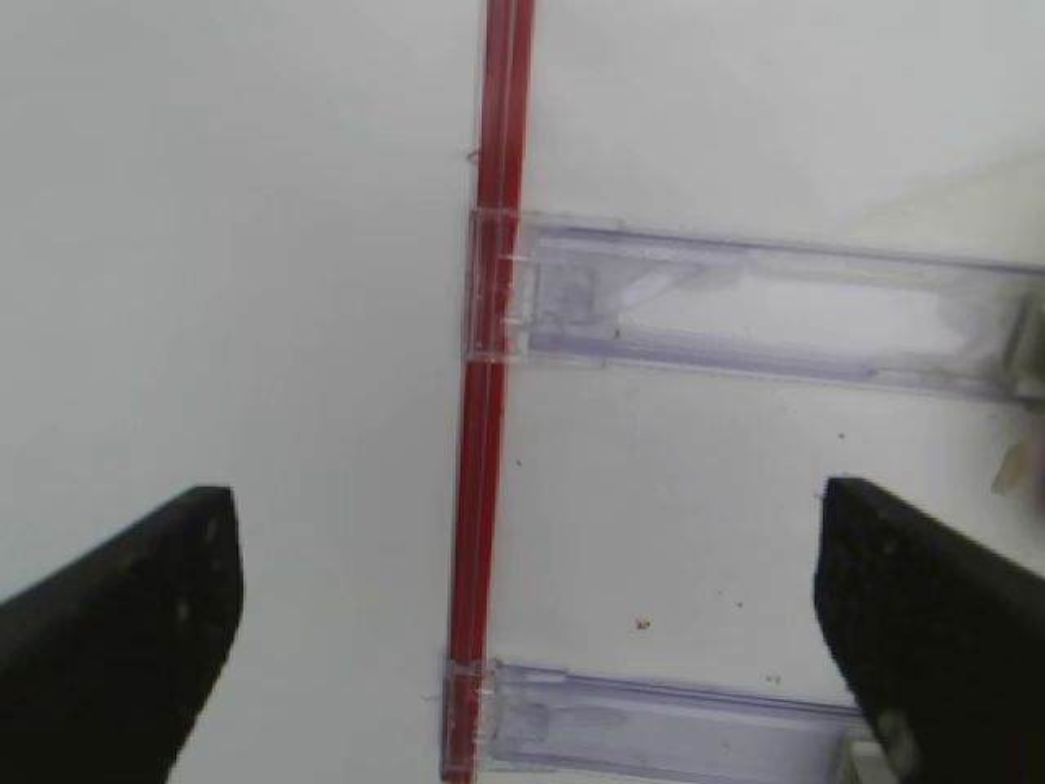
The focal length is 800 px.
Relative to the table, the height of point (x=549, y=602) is 0 mm.
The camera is 194 mm above the table.
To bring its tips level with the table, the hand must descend 91 mm.
